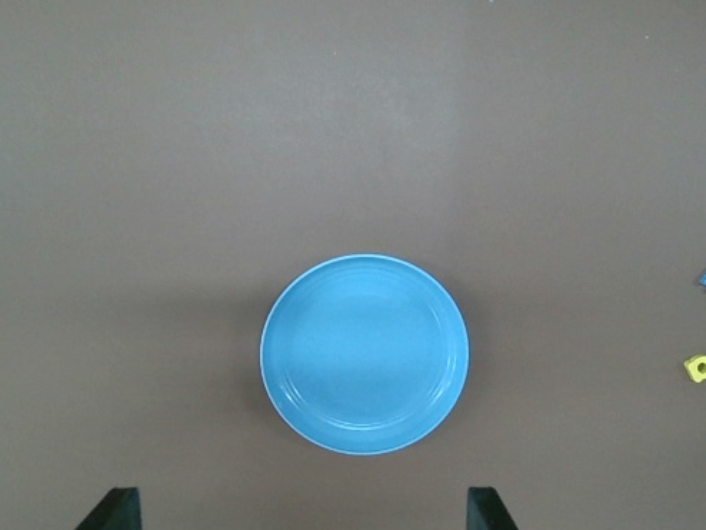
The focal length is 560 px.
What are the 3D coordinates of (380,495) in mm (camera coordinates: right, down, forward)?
(29, 238, 561)

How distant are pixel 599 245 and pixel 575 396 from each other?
155mm

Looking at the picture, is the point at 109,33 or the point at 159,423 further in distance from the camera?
the point at 159,423

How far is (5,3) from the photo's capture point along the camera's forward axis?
486 mm

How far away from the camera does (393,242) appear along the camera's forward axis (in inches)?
20.90

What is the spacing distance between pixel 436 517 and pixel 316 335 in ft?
0.773

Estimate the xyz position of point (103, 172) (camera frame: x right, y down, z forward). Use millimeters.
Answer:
(-230, -86, 508)

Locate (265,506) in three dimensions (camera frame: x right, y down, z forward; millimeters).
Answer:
(-91, 249, 556)

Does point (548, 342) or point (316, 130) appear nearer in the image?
point (316, 130)

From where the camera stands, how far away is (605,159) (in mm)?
532

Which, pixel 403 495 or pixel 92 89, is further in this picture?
pixel 403 495

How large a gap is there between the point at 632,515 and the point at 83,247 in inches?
24.53

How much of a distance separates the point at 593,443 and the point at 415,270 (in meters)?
0.268

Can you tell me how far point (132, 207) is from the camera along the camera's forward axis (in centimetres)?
51.3

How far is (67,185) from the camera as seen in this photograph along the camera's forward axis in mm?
508

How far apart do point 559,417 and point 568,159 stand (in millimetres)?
258

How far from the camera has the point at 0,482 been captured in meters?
0.537

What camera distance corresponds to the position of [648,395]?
1.852 feet

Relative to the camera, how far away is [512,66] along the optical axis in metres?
0.517

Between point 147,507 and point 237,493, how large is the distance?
9.3 cm

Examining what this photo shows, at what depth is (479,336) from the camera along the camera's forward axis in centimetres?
54.7
